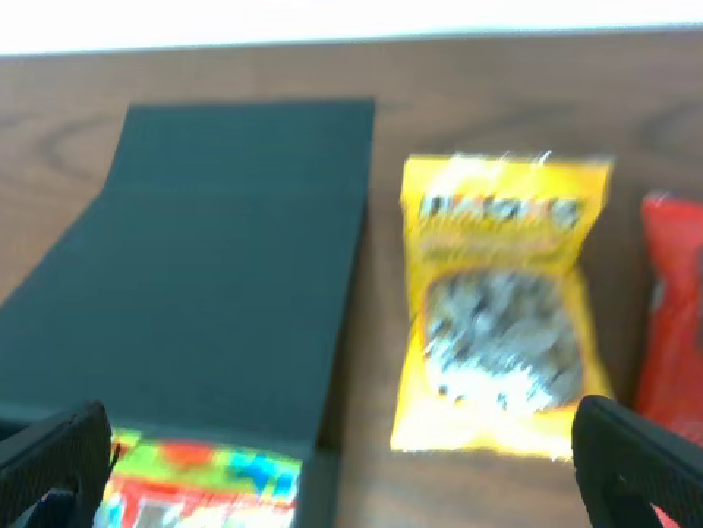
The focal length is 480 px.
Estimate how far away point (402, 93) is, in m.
0.35
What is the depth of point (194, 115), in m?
0.37
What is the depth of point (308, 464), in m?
0.19
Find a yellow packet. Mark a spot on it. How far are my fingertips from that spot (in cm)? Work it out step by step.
Where the fingertips would meet: pixel (333, 436), depth ≈ 9.5 cm
Yellow packet: pixel (503, 367), depth ≈ 24.4 cm
Ahead = object depth − fingertip depth = 24.4 − 9.5 = 14.9 cm
Right of the fingertips ≈ 8.7 cm
Down from the fingertips ≈ 1.9 cm
Distance = √(ahead² + right² + down²) = √(14.9² + 8.7² + 1.9²) = 17.4 cm
